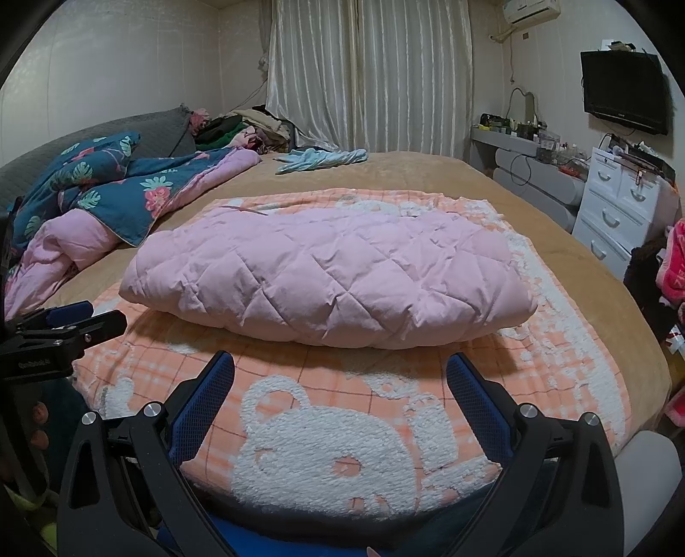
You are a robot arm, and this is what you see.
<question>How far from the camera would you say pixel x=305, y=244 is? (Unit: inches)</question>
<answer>12.6</answer>
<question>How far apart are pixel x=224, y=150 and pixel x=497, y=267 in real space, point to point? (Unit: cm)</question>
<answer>164.3</answer>
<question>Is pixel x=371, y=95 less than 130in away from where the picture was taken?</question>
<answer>Yep.</answer>
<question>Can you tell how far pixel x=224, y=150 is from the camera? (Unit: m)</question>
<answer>1.374</answer>
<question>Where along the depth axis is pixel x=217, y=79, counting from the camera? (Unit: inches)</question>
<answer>86.2</answer>
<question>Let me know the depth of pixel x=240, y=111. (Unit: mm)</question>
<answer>2012</answer>
